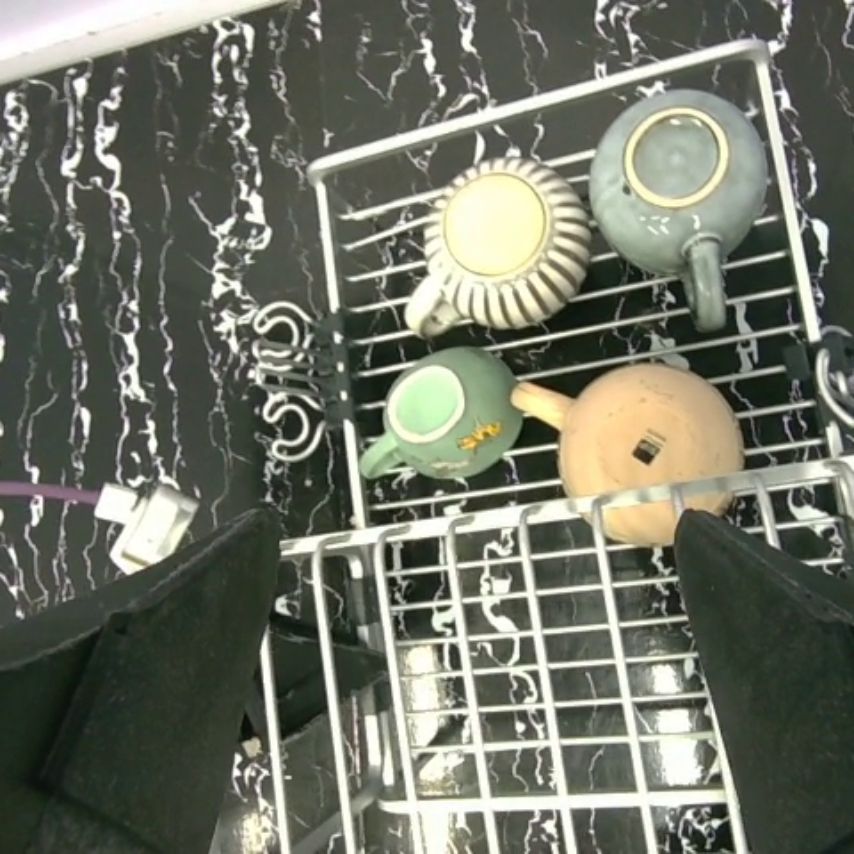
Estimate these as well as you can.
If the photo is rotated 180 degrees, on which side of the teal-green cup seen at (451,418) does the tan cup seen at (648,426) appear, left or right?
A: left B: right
A: left
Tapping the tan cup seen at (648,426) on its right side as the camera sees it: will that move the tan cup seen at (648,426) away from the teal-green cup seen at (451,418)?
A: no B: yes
A: no
